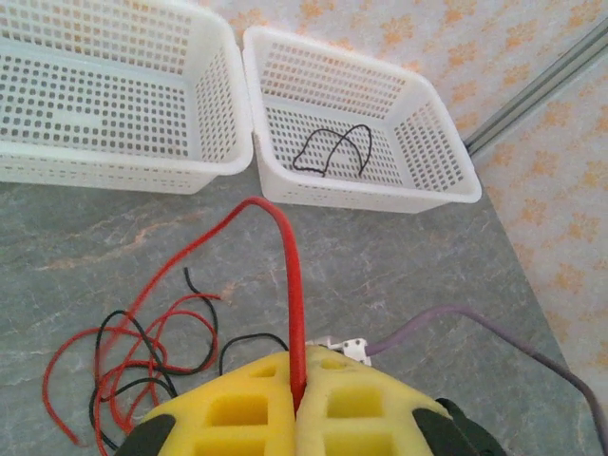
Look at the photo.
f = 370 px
Prompt: Next: the spot at pixel (312,148) or the spot at pixel (162,394), which is closer to the camera?
Response: Going with the spot at pixel (162,394).

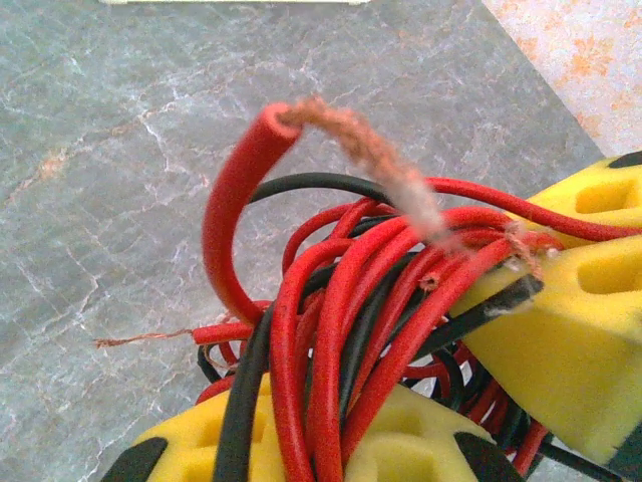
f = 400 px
Prompt: Next: the spot at pixel (591,69) or the spot at pixel (432,402), which is closer to the camera?
Response: Going with the spot at pixel (432,402).

